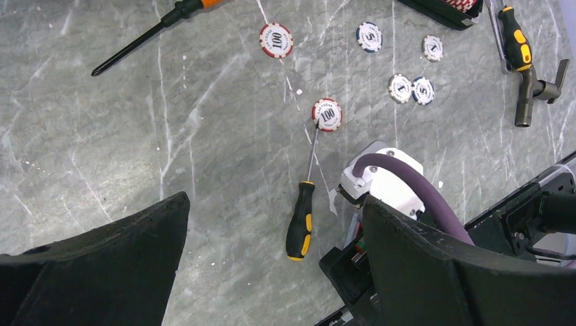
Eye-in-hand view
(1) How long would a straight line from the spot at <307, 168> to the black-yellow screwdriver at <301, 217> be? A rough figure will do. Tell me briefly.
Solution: ~6 centimeters
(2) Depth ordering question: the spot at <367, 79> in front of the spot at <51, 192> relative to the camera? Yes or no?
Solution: No.
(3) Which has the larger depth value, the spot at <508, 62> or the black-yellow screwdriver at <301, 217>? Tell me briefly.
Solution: Farther: the spot at <508, 62>
